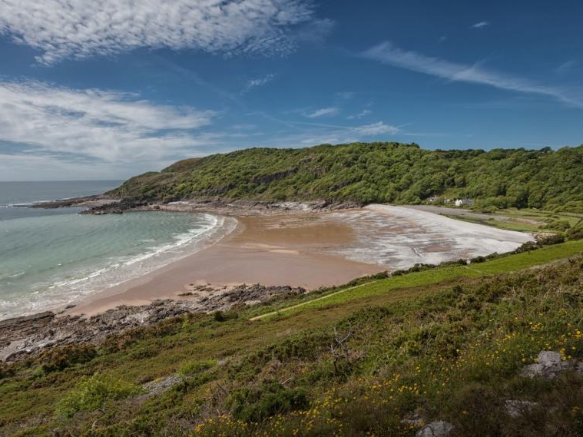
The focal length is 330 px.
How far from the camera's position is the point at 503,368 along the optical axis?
6.60 meters

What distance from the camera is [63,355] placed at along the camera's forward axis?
689 inches

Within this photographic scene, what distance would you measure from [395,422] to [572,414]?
101 inches

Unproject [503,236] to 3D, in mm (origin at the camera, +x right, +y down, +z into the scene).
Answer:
(30605, 2618, 47825)

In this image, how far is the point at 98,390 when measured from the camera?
1197 cm

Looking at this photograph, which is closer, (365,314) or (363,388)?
(363,388)

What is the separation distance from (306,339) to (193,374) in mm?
4465

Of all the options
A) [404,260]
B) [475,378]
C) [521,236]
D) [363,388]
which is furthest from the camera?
[521,236]

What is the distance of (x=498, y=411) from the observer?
5.19m

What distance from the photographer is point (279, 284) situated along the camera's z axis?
33138mm

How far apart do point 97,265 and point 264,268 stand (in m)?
20.9

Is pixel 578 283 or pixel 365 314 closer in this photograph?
pixel 578 283

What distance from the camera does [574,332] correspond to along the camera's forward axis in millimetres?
6903

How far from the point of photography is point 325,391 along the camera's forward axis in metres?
8.48

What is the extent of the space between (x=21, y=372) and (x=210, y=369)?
11685 mm

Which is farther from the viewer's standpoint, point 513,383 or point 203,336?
point 203,336

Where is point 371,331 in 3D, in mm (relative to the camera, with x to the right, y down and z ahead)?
(3021, 4289, 12604)

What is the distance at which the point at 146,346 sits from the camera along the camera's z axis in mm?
18778

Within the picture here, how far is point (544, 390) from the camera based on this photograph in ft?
17.8

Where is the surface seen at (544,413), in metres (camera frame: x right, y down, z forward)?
(3.65, 2.82, 4.77)

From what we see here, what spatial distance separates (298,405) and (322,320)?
8748 millimetres

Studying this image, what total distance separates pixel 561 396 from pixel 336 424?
12.2 feet

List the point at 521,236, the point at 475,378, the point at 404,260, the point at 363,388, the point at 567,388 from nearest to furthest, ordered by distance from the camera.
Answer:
the point at 567,388, the point at 475,378, the point at 363,388, the point at 404,260, the point at 521,236
